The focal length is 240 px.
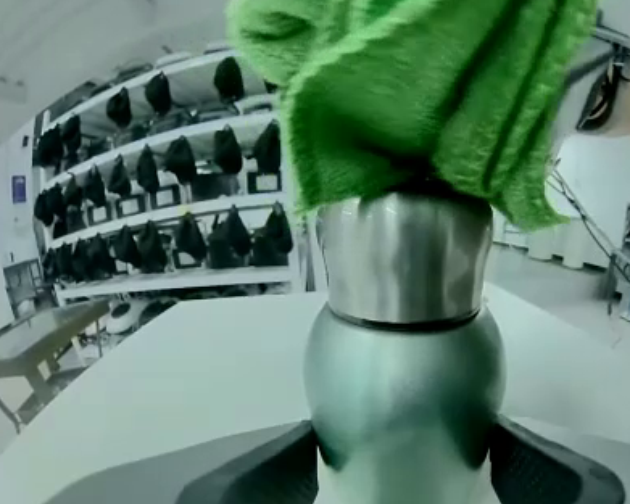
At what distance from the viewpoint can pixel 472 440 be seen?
0.049 m

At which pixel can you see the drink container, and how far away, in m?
(402,371), 0.053 m

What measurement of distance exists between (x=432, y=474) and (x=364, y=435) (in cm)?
2.7

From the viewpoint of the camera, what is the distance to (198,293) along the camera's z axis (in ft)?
5.909

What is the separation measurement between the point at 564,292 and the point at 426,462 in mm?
3430

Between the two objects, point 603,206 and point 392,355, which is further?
point 603,206

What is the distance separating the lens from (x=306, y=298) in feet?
1.342

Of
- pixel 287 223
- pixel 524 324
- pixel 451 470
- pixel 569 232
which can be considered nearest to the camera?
pixel 451 470

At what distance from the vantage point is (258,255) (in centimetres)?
155.7

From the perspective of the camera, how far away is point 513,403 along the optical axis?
0.382 ft

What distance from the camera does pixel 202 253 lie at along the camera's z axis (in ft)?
4.713

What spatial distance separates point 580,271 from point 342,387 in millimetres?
3911

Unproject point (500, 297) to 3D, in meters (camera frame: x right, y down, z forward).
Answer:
(0.298, 0.065, 0.315)

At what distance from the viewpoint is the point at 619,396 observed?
71 millimetres

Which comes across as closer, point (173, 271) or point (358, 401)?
point (358, 401)

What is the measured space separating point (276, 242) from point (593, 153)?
168.85 inches

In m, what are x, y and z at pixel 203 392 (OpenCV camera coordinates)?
(-0.106, 0.116, 0.199)

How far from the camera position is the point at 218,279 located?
1.483 metres
